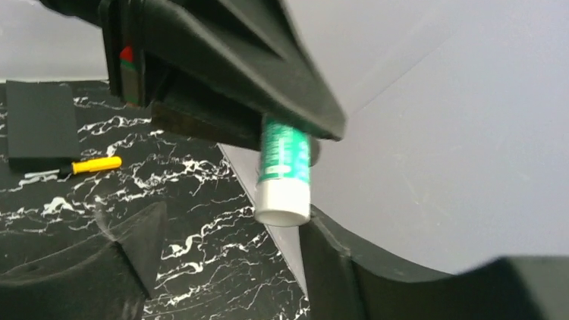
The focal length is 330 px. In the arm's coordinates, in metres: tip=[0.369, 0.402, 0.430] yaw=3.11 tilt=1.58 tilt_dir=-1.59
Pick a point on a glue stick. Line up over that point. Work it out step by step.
Glue stick: at (281, 209)
Where the gripper would land: (230, 209)
Offset right in the picture ≈ 0.002 m
Offset up in the picture ≈ -0.021 m
Picture right, in the arm's axes = (cos(yaw), sin(yaw)) = (cos(3.11), sin(3.11)) = (-1.000, 0.032)
Picture up, in the arm's axes = (-sin(yaw), cos(yaw)) = (-0.032, -1.000)
Move = offset right × picture right + offset up × picture up = 0.002 × (-1.000, 0.032) + (-0.021) × (-0.032, -1.000) = (-0.001, 0.021) m
Target = tip + move = (0.369, 0.402) + (-0.001, 0.021) = (0.368, 0.423) m
Length of the move = √((-0.001)² + 0.021²) = 0.021 m
Lined up before moving (within 0.02 m)? 0.021 ≥ 0.02, so no
